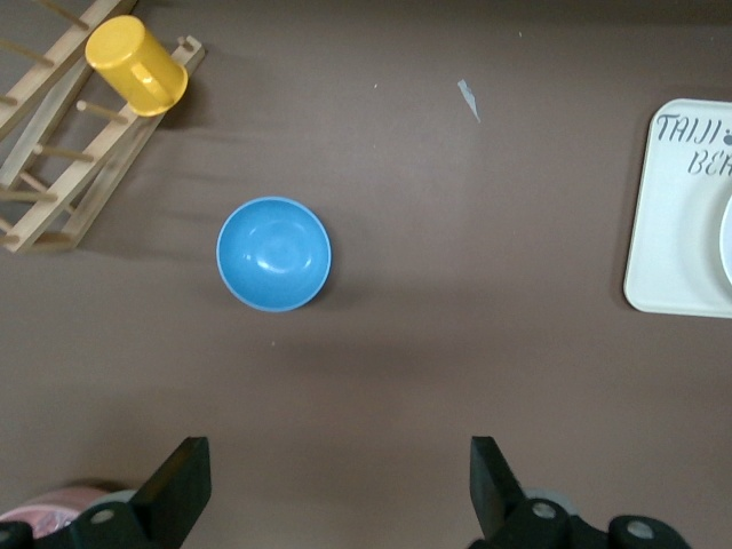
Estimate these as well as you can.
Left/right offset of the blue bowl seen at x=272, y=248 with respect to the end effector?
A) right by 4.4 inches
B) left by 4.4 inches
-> B
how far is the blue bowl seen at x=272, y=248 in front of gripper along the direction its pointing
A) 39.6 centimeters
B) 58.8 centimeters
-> A
